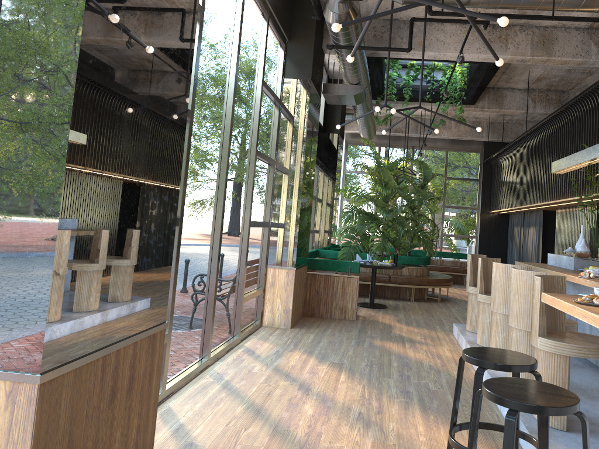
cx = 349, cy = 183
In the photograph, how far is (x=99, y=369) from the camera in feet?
7.16

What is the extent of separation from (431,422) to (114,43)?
322cm

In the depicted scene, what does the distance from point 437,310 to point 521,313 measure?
16.6 feet

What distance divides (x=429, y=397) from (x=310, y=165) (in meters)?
3.86

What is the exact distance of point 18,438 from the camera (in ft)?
5.87

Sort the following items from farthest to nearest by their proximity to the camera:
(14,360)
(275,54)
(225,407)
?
(275,54) → (225,407) → (14,360)

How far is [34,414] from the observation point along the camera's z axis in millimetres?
1791

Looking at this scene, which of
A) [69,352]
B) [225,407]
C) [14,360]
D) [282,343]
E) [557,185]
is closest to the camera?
[14,360]

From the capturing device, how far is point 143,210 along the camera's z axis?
2.48m

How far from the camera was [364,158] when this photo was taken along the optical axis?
15.1m

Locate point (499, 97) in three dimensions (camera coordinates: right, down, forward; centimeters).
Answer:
(311, -176, 1073)

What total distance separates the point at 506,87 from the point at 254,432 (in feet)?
29.6

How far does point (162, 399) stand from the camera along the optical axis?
12.4 ft

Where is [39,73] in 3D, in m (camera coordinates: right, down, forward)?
(-1.14, -0.40, 1.90)

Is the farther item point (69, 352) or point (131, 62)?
point (131, 62)

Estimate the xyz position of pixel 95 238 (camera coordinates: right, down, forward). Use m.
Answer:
(-1.02, 0.22, 2.09)

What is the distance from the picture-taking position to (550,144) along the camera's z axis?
9.44m

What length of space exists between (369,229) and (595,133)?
478 centimetres

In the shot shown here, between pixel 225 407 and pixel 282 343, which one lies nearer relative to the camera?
pixel 225 407

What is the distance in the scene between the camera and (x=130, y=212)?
2351 millimetres

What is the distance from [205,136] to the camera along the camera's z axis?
4.43 meters

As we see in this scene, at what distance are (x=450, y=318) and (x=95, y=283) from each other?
709cm

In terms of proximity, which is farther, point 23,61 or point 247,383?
point 247,383
